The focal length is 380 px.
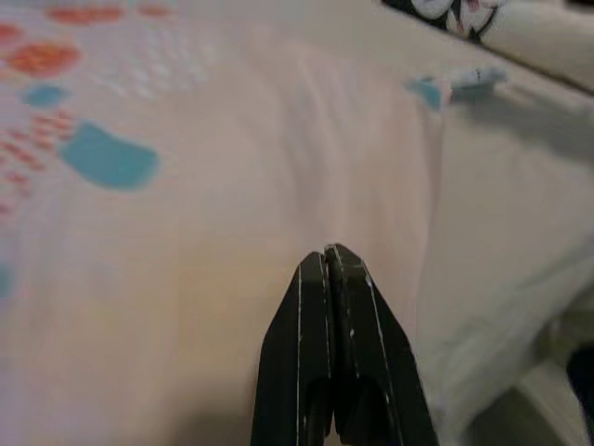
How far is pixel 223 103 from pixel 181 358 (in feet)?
0.381

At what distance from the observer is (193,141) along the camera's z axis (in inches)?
6.33

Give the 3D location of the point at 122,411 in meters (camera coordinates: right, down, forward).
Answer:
(-0.050, 0.054, 0.108)

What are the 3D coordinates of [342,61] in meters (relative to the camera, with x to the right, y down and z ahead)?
(0.026, -0.096, 0.227)

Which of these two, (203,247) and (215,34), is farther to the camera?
(215,34)

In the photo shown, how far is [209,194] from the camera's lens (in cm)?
14.7

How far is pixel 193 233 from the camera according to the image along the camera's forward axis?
0.137 metres

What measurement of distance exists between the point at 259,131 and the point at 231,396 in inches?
4.35

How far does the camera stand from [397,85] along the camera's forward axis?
0.224m

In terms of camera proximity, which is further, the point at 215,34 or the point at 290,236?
the point at 215,34

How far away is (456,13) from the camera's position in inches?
18.38

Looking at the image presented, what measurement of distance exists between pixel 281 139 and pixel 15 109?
120mm

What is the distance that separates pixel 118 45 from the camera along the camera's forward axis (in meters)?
0.204

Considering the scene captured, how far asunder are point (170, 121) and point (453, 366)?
0.726 feet

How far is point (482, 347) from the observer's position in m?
0.252

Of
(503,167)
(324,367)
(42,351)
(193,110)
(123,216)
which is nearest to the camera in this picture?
(324,367)

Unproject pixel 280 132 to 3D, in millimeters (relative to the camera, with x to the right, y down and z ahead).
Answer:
(-8, -42, 176)

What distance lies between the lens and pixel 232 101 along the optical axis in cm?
18.1

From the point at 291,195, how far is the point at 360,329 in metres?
0.093

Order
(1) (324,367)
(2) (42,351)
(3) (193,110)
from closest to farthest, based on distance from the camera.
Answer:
1. (1) (324,367)
2. (2) (42,351)
3. (3) (193,110)

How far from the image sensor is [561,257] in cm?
27.7

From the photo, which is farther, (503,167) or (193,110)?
(503,167)

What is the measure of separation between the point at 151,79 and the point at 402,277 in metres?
0.149
